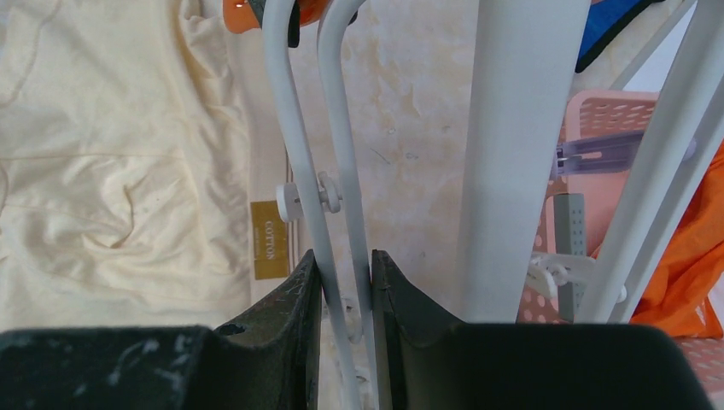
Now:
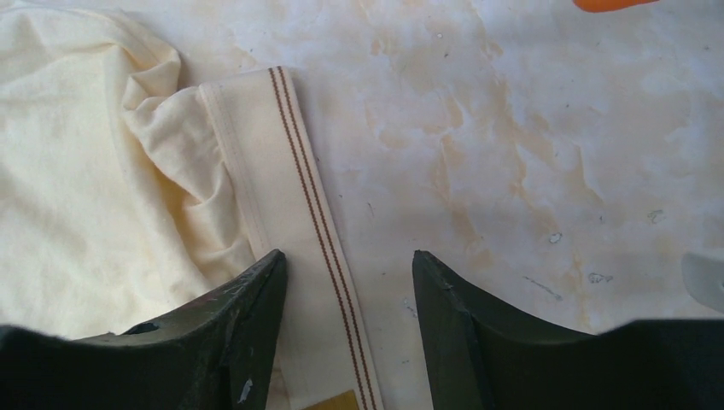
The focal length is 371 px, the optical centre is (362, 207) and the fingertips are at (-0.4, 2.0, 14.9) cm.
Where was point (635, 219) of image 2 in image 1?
[435, 128]
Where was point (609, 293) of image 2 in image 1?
[415, 165]
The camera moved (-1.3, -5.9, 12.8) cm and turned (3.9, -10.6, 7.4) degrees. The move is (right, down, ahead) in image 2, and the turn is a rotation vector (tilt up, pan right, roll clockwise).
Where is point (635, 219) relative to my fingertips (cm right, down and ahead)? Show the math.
In image 1: (435, 128)
Lens distortion: small
With the camera's turn undone = (435, 128) rotated by (-3.9, 10.6, -7.4) degrees = (498, 137)
Parallax in x = 498 - 635 = -137 px
Pixels from centre = 498 - 362 = 136 px
Depth = (focal length × move right - pixels from centre × move ahead) / parallax = (371 × (-1.3) - 136 × 12.8) / (-137) = (-482.3 - 1740.8) / (-137) = -2223.1 / (-137) = 16.2 cm
Right of the camera ≈ 12.1 cm
Down from the camera ≈ 0.5 cm
From the fingertips = (right, down, depth) - fingertips = (12.1, 0.5, 16.2) - (-0.4, 2.0, 14.9) = (12.5, -1.5, 1.3) cm
If I closed now, would that point be between the fingertips? no
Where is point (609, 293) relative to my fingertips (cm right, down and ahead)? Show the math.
In image 1: (415, 165)
Lens distortion: small
With the camera's turn undone = (415, 165) rotated by (-3.9, 10.6, -7.4) degrees = (483, 178)
Parallax in x = 483 - 609 = -126 px
Pixels from centre = 483 - 362 = 121 px
Depth = (focal length × move right - pixels from centre × move ahead) / parallax = (371 × (-1.3) - 121 × 12.8) / (-126) = (-482.3 - 1548.8) / (-126) = -2031.1 / (-126) = 16.1 cm
Right of the camera ≈ 10.9 cm
Down from the camera ≈ 3.8 cm
From the fingertips = (right, down, depth) - fingertips = (10.9, 3.8, 16.1) - (-0.4, 2.0, 14.9) = (11.3, 1.8, 1.2) cm
If I closed now, would that point be between the fingertips? no
